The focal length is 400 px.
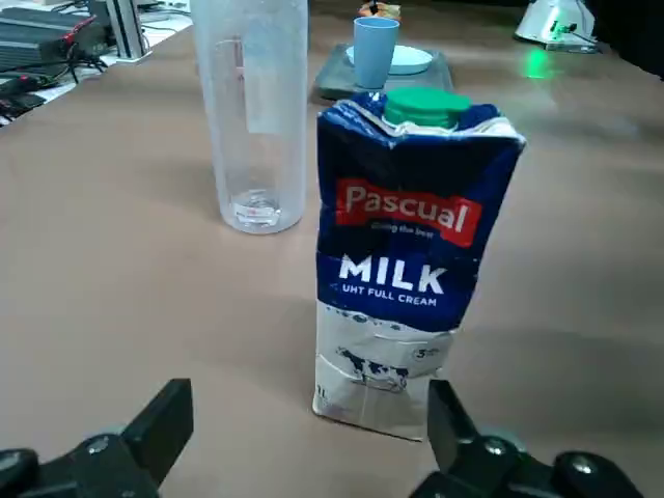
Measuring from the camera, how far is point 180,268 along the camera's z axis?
36.0 cm

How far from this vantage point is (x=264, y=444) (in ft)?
0.809

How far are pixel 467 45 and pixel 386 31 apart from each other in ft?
1.726

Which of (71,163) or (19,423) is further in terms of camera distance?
(71,163)

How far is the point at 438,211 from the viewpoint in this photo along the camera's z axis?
0.149 metres

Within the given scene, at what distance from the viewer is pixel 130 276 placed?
0.349 m

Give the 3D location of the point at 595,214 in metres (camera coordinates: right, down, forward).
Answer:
(0.307, -0.048, 0.469)

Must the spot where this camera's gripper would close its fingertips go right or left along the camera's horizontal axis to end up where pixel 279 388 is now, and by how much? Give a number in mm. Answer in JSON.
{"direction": "left", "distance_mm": 29}

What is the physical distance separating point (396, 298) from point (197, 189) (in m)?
0.352

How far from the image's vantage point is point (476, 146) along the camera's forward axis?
0.417 ft

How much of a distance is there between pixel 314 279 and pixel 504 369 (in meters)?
0.169

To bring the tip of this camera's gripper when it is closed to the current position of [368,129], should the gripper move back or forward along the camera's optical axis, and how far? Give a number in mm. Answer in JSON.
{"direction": "back", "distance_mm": 20}

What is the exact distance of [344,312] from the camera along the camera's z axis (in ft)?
0.612

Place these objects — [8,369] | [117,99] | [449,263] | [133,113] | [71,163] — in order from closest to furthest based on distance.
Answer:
[449,263], [8,369], [71,163], [133,113], [117,99]

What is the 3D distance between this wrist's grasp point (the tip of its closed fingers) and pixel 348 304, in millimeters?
42

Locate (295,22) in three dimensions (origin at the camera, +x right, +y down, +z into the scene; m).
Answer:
(-0.029, -0.175, 0.301)

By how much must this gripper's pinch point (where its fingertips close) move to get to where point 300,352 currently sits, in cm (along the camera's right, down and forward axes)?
(-1.7, 2.2, 14.3)

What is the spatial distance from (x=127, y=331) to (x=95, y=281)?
0.070 metres

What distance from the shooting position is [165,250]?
0.378 meters

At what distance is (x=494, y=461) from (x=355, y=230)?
3.76 inches

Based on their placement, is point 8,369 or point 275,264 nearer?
point 8,369

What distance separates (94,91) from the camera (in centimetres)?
67.7

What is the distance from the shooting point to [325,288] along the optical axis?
0.602ft

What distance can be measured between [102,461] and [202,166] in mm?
454

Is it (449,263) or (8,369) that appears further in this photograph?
(8,369)

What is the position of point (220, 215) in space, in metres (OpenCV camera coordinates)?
(-0.119, -0.042, 0.424)

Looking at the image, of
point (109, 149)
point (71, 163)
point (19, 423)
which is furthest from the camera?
point (109, 149)
